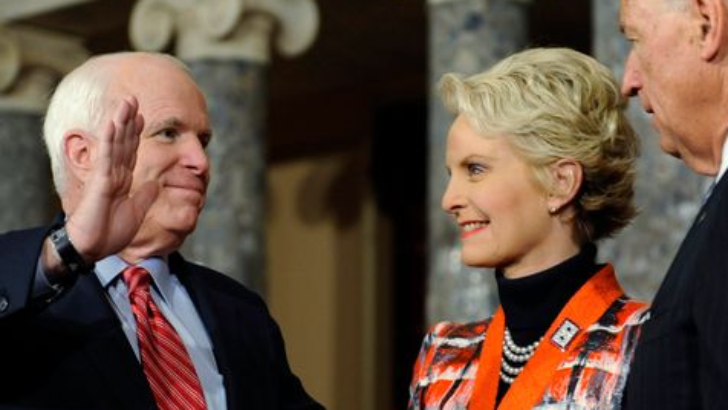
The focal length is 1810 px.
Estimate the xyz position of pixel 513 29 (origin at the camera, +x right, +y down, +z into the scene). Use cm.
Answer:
(69, -81, 836)

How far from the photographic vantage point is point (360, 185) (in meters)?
13.9

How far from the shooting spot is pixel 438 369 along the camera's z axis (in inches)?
136

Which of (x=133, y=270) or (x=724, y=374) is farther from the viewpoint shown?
(x=133, y=270)

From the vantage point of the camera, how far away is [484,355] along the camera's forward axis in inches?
131

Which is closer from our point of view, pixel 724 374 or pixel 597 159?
pixel 724 374

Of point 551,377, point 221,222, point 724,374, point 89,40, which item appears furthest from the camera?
point 89,40

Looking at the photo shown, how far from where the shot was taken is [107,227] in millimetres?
2887

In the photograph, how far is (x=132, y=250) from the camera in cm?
350

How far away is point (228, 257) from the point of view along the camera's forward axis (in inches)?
369

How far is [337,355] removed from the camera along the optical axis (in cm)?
1382

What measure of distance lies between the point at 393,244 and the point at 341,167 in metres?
0.82

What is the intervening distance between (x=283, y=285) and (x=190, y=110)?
10717mm

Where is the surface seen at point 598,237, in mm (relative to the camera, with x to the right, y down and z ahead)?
(451, 63, 3466)

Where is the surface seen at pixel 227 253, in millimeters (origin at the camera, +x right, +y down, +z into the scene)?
(-711, 250, 9393)

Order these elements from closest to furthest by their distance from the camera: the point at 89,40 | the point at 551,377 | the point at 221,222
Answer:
the point at 551,377
the point at 221,222
the point at 89,40

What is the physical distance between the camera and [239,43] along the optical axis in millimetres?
9650

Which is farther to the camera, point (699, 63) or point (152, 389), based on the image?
point (152, 389)

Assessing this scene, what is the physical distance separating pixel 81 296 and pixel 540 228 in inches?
33.7

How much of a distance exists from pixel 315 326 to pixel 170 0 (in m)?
4.60

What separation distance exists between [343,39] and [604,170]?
9154 mm

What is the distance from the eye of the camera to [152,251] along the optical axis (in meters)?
3.49

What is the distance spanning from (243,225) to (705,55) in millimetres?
7093
